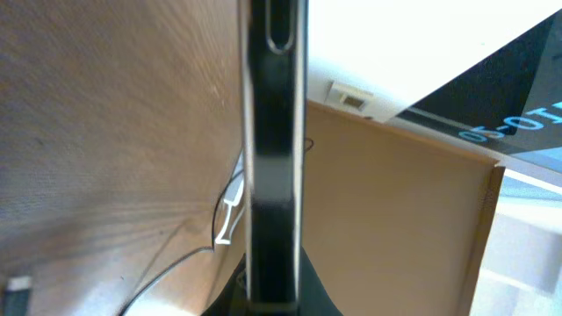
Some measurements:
In terms of distance from the camera, by what margin does the point at (540, 239) exceed the point at (424, 211)? -> 107.6 cm
What is the Euclidean distance between the point at (424, 211) and the point at (219, 189)? -> 76.2 cm
What is the distance between the camera and the point at (46, 89)? -> 12.8 cm
depth of the point at (320, 96) -> 96.6 cm
How far away does the point at (410, 174) sit from the point where this was shot? -> 98.9 cm
From the point at (410, 174), how far is the point at (46, 89)? -> 102.8 cm
